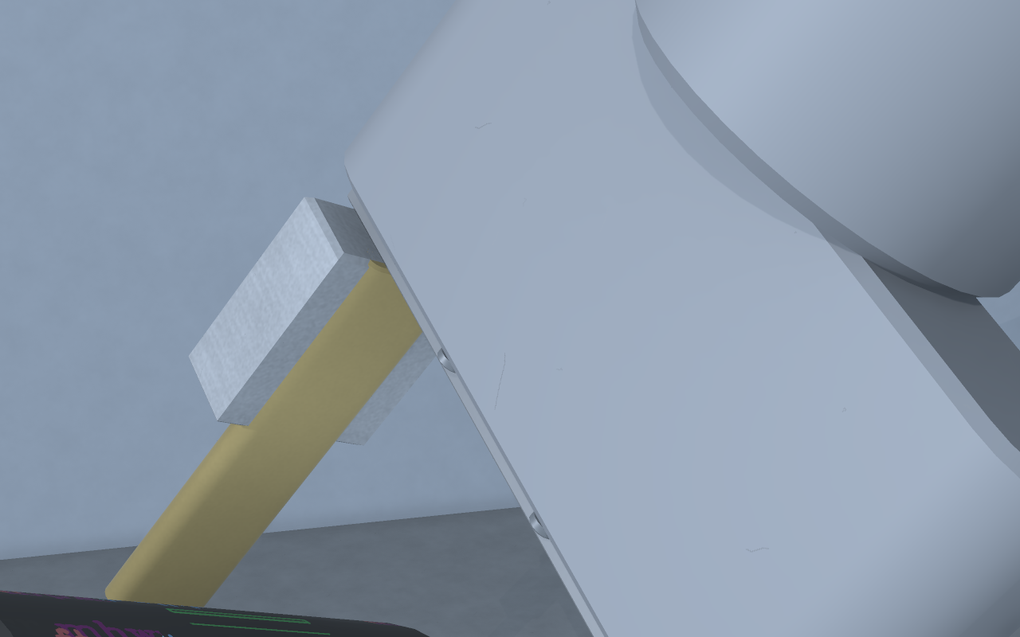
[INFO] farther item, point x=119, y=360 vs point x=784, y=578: point x=119, y=360
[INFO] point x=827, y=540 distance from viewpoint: 9in
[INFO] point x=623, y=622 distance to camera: 10in
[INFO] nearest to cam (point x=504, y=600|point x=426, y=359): point x=426, y=359
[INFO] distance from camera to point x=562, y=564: 11in
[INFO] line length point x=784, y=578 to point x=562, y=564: 2in
